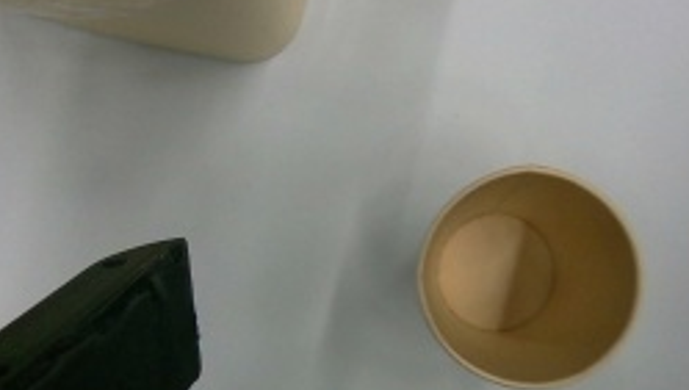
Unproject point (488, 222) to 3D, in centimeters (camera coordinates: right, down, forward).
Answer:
(6.5, 1.2, 26.4)

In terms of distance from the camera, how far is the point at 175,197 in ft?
0.93

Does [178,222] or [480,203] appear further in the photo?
[178,222]

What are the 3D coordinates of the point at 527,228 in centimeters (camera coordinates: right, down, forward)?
(8.3, 1.5, 26.2)

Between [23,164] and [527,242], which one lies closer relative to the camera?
[527,242]

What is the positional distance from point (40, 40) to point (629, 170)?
0.28m

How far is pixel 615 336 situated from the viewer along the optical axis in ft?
0.59

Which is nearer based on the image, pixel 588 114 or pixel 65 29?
pixel 588 114

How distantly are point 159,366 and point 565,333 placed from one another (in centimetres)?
17.8

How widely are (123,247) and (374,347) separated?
121 mm

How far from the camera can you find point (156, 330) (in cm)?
8.3

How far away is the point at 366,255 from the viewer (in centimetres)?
27.2

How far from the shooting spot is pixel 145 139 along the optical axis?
286 mm

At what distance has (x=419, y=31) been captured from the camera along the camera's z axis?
0.922 feet

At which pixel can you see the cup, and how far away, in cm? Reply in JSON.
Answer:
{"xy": [529, 275], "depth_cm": 26.0}

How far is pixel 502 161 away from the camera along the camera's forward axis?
272 mm

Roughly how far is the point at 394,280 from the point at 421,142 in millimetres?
65

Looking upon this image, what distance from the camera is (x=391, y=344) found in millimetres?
267
